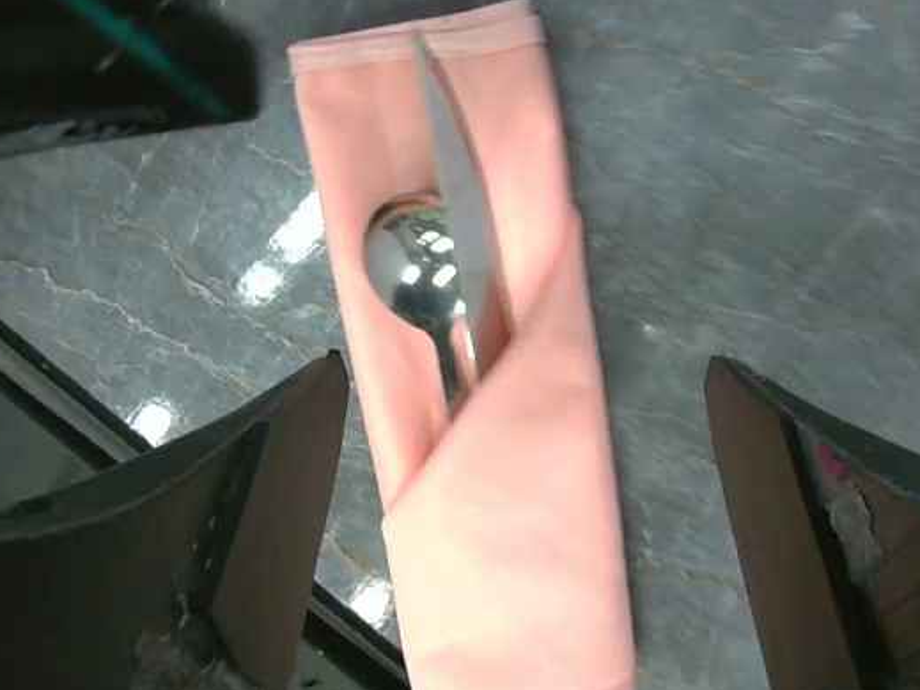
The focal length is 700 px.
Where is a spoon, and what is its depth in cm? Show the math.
Location: (410, 258)
Endpoints: (387, 306), (460, 293)
Apparent size = √((460 - 387)² + (306 - 293)²) = 74 px
Actual size ≈ 2.5 cm
Depth = focal length · actual size / apparent size = 700 · 2.5 / 74 = 23.6 cm
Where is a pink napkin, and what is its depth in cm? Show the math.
Location: (500, 527)
Endpoints: (359, 391), (594, 345)
Apparent size = √((594 - 359)² + (391 - 345)²) = 239 px
Actual size ≈ 8.3 cm
Depth = focal length · actual size / apparent size = 700 · 8.3 / 239 = 24.3 cm
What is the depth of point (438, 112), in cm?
22.0
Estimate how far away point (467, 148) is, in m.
0.224
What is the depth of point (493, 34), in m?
0.207
